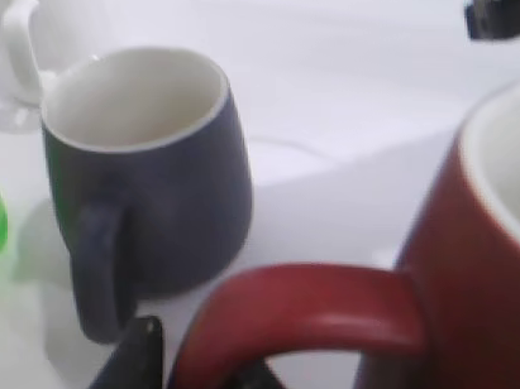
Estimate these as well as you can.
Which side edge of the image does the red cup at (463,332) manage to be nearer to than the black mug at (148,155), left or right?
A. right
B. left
A
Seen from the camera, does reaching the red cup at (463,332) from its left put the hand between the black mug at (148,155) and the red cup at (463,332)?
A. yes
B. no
A
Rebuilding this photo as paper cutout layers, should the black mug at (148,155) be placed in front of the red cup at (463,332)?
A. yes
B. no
B
